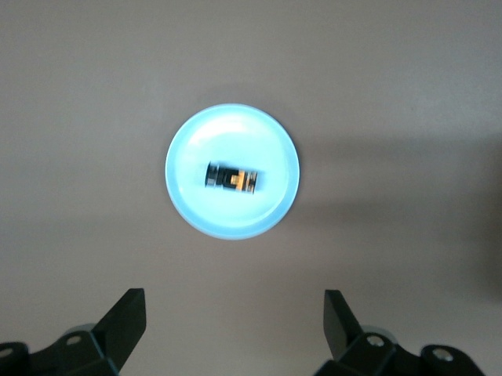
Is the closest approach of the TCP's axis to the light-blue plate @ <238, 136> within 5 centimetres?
no
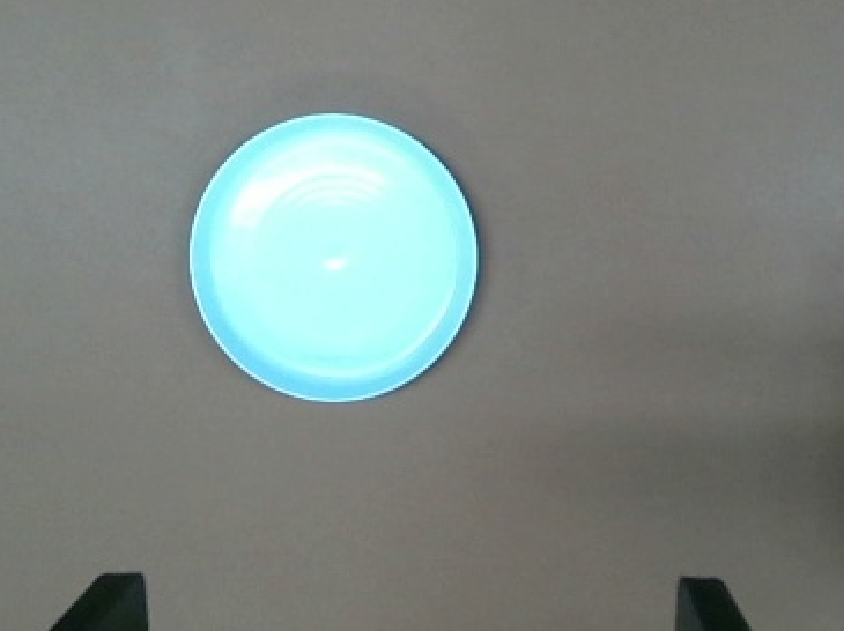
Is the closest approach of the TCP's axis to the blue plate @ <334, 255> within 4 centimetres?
no
